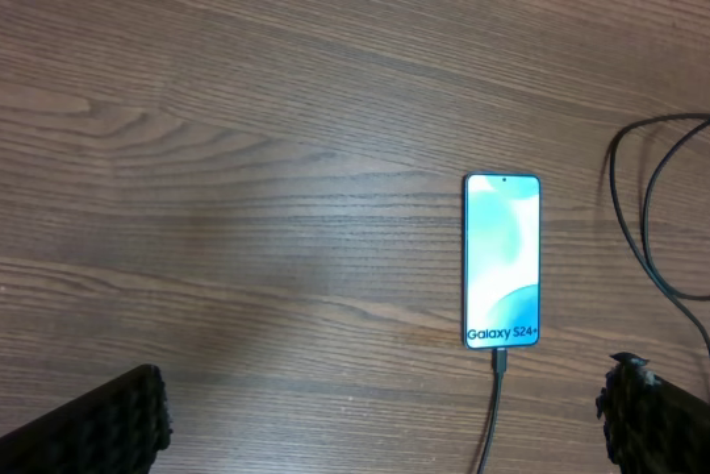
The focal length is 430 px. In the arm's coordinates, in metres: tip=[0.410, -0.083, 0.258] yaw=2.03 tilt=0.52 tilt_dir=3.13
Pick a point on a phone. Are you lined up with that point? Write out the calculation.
Phone: at (501, 196)
Spot straight below the gripper: (288, 279)
Gap right in the image ≈ 0.187 m
Gap up in the image ≈ 0.075 m
Image right, in the arm's axes = (cos(yaw), sin(yaw)) = (cos(2.03), sin(2.03)) = (-0.443, 0.896)
Image up, in the arm's axes = (-sin(yaw), cos(yaw)) = (-0.896, -0.443)
Move = gap right · image right + gap up · image up = 0.187 · (-0.443, 0.896) + 0.075 · (-0.896, -0.443) = (-0.150, 0.134) m
Target = tip + move = (0.410, -0.083) + (-0.150, 0.134) = (0.260, 0.051) m
Distance to move = √((-0.150)² + 0.134²) = 0.201 m
Lined up (within 0.02 m)? 0.201 ≥ 0.02, so no
